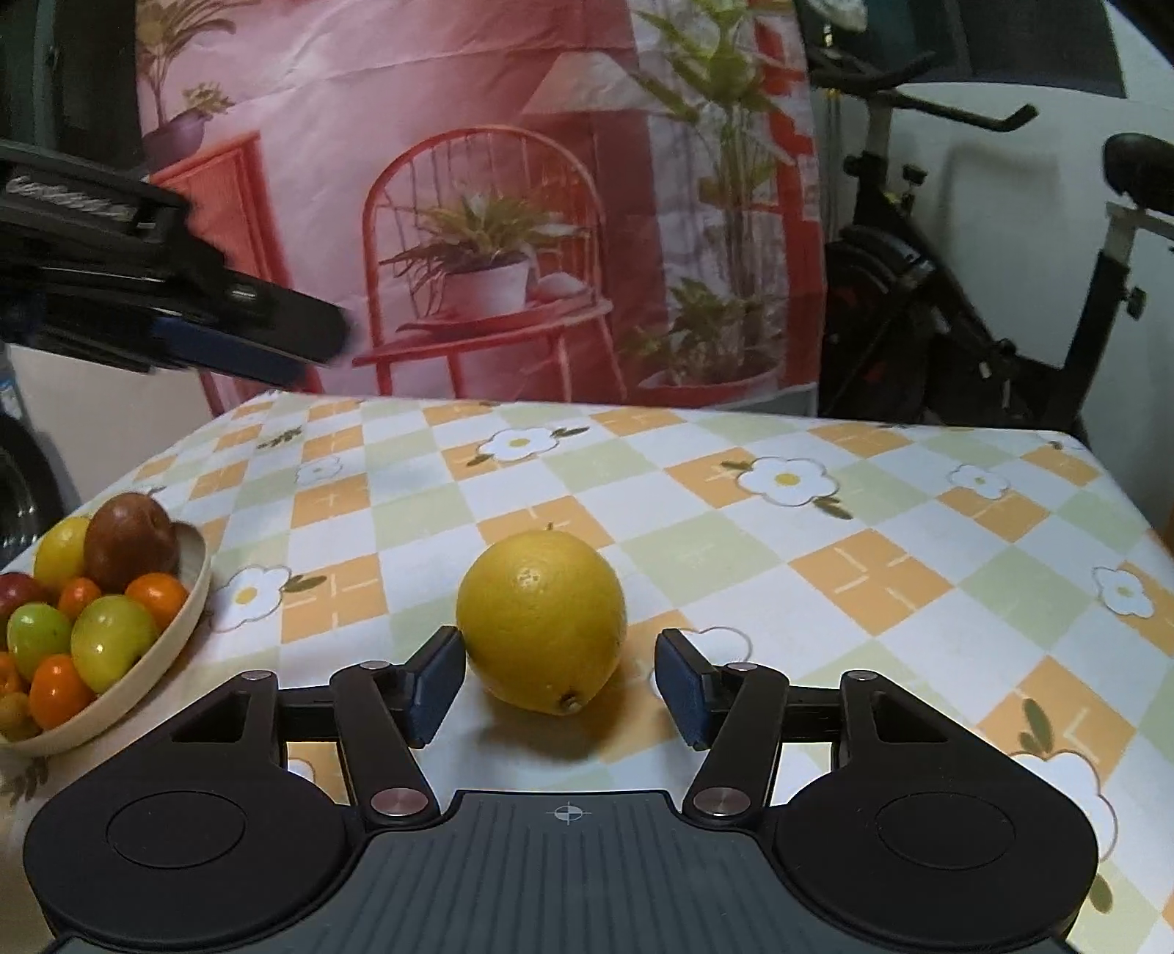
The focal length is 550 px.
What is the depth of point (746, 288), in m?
0.98
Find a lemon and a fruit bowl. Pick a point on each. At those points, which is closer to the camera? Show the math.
Lemon: pixel (540, 601), depth ≈ 13.7 cm
Fruit bowl: pixel (197, 551), depth ≈ 26.3 cm
Compare the depths: 13.7 < 26.3
Closer to the camera: lemon
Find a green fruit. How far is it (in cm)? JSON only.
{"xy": [116, 630], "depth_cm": 17.6}
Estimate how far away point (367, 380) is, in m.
0.87
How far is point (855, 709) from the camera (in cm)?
7.3
